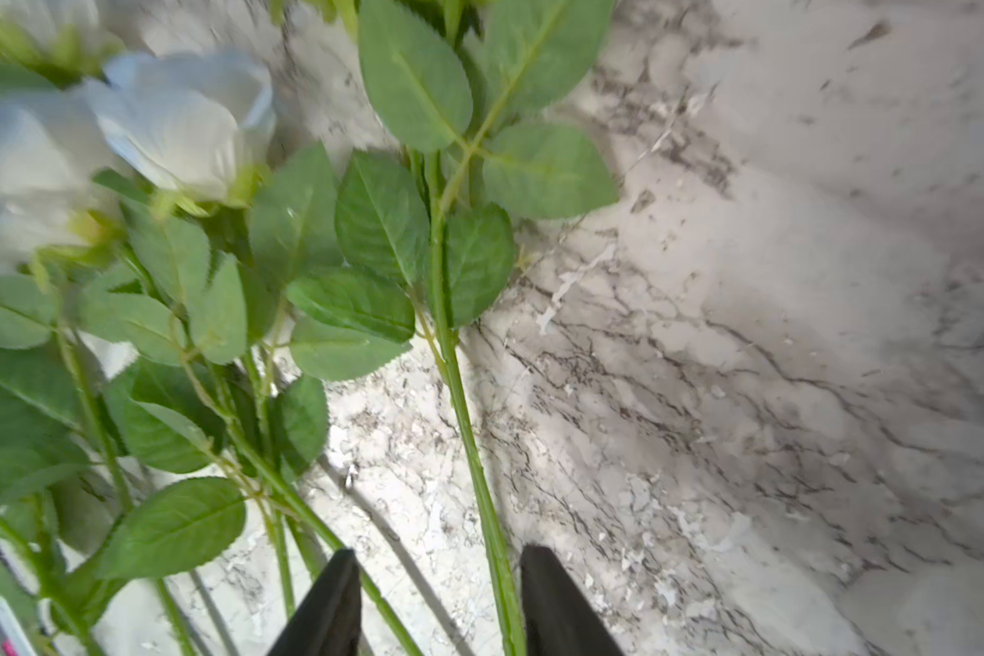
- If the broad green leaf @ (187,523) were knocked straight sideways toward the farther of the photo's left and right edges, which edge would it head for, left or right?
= right
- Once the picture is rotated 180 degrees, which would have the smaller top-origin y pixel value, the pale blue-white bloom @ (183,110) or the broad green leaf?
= the broad green leaf
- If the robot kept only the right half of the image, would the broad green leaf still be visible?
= no
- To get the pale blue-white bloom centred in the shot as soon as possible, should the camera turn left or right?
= left
